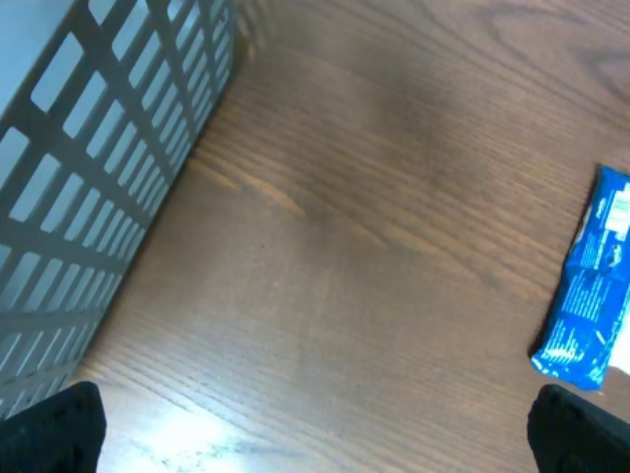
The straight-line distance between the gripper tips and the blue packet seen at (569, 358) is 34.5 centimeters.
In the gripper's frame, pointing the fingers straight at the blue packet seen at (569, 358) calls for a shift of 20.9 centimeters right and 16.7 centimeters down.
